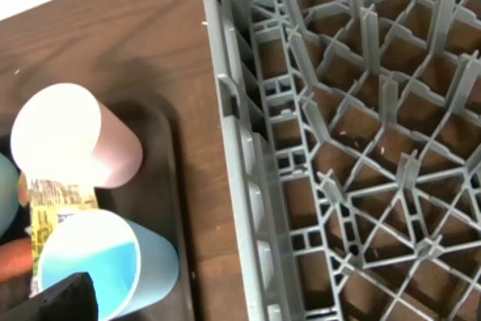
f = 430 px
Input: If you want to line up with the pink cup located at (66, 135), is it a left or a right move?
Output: Left.
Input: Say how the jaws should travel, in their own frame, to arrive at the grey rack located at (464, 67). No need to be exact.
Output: Right by 11 cm, then up by 1 cm, then forward by 20 cm.
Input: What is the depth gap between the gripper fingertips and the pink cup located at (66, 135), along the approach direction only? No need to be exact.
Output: About 26 cm.
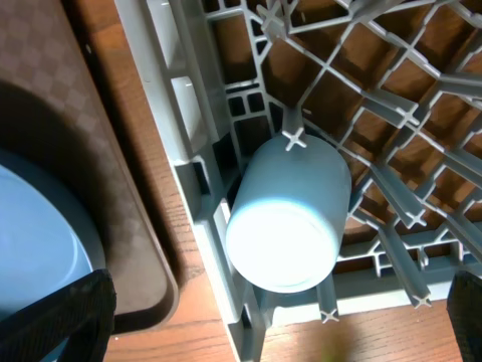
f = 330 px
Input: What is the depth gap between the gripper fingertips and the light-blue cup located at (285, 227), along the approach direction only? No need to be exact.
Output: About 6 cm.
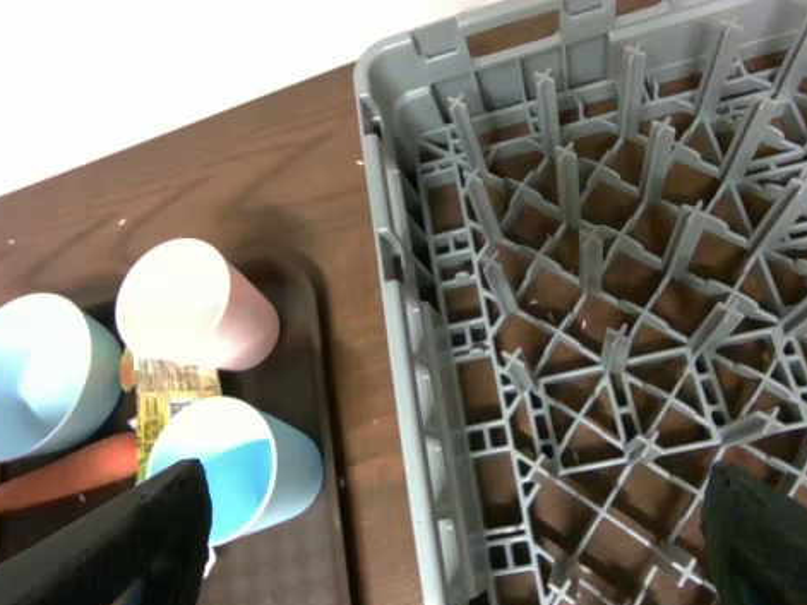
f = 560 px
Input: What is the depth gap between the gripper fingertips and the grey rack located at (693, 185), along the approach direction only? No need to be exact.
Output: About 30 cm.
